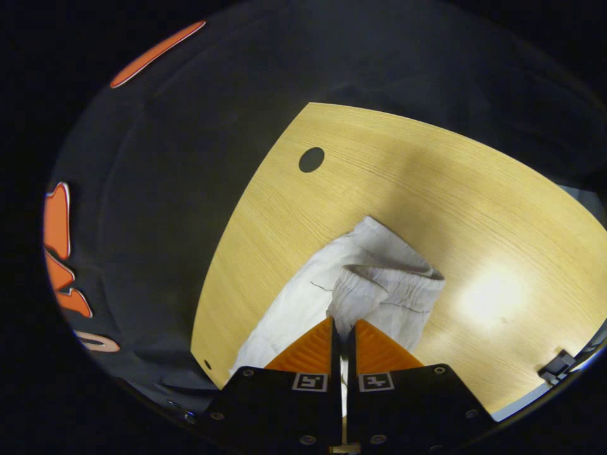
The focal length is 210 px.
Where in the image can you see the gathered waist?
(389,284)

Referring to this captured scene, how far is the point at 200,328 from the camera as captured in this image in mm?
521

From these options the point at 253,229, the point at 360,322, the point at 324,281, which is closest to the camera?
the point at 360,322

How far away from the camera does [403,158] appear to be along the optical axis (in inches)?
9.33

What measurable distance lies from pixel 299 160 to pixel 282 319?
314 mm

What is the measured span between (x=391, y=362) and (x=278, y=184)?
0.357 meters

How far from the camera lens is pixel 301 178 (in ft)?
1.116

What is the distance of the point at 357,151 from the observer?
284 millimetres

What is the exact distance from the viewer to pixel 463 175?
0.183m

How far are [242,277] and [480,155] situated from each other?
47.2 cm

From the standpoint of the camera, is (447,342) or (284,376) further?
(447,342)

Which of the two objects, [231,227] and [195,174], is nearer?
[195,174]

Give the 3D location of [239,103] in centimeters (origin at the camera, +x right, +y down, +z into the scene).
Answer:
(-12.5, -24.5, 28.0)

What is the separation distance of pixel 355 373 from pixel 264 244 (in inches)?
12.33

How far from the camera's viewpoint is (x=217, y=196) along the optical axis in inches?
15.21

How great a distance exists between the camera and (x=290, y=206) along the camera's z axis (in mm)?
342

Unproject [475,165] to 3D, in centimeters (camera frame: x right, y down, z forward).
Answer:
(21.0, -9.4, 17.3)

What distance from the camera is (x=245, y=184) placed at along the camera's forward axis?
0.424 m
